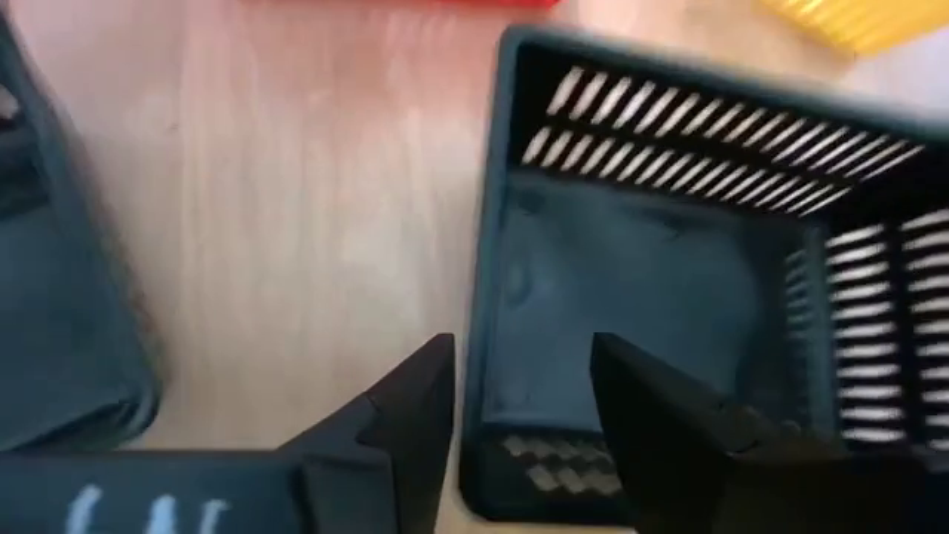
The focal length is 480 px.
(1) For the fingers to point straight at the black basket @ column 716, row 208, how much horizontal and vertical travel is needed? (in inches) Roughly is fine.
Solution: The end effector points straight at the black basket @ column 716, row 208 after shifting 3 inches right and 1 inch up.
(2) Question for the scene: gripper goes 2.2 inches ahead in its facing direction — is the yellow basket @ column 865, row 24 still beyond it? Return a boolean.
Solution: true
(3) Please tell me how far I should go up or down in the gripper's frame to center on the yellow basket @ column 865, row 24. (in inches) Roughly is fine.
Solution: In the tool frame, the up-or-down offset from the tool line to the yellow basket @ column 865, row 24 is 3 inches up.
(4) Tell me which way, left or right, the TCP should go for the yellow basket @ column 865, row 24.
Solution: To reach the yellow basket @ column 865, row 24, the hand has to go right.
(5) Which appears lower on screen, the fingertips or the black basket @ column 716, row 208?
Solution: In the picture, the fingertips appear lower than the black basket @ column 716, row 208.
